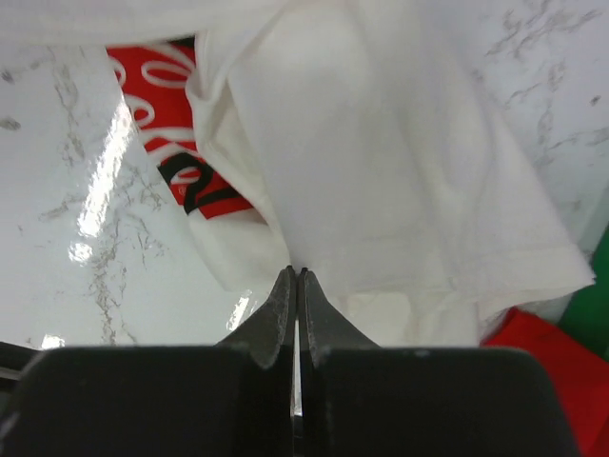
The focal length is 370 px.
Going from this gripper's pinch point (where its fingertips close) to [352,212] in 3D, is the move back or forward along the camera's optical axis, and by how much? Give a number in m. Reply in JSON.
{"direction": "forward", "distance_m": 0.068}

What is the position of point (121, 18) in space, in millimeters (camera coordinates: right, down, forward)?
(-94, -109, 190)

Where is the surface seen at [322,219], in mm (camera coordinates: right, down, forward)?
(11, -6, 214)

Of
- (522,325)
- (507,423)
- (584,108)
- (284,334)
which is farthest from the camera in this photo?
(522,325)

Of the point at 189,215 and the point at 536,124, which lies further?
the point at 536,124

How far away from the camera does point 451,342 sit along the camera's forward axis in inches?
11.86

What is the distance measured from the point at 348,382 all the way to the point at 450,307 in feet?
0.902

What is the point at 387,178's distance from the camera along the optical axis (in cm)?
21.7

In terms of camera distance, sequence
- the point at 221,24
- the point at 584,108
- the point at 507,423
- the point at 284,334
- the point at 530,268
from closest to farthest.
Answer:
1. the point at 507,423
2. the point at 284,334
3. the point at 221,24
4. the point at 530,268
5. the point at 584,108

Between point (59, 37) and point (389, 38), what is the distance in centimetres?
17.9

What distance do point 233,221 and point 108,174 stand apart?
0.082 meters

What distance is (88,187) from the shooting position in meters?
0.224

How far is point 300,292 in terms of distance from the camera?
11.9cm

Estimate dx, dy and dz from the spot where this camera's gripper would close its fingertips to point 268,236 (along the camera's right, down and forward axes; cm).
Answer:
(-1.9, -1.6, 7.6)

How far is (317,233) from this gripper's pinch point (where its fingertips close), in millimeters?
68

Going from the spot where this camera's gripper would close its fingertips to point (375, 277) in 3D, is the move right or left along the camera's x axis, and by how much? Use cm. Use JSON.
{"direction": "right", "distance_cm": 4.6}

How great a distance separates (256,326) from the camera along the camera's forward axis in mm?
90

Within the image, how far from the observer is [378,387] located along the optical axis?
0.032m

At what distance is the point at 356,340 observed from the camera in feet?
0.264

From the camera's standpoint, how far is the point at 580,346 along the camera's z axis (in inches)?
11.12

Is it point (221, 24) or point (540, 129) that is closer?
point (221, 24)

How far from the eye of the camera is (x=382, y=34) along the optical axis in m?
0.202

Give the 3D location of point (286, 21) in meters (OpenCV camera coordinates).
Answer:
(-0.008, -0.108, 0.193)

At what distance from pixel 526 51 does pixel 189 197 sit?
23.8 cm

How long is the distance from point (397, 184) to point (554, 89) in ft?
0.470

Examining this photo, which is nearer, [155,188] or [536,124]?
[155,188]

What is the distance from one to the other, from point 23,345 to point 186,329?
0.350ft
